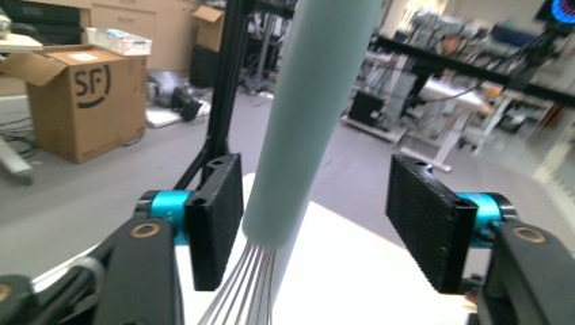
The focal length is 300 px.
distant one of the whisk handle at pixel <308, 122>, the cardboard box at pixel <82, 95>:
The cardboard box.
measured distance the cardboard box at pixel <82, 95> to the whisk handle at pixel <308, 122>:
1.68 m.
depth of the point at <510, 148>:
4.44 m.
estimated depth of the point at <80, 174>:
1.50 m.
relative depth the point at <479, 145> wrt the point at <385, 107>:
0.90 m.
lens-to-point at <183, 64> distance:
3.08 m.
range the point at <80, 174> to the point at <183, 64>:
1.92 m.
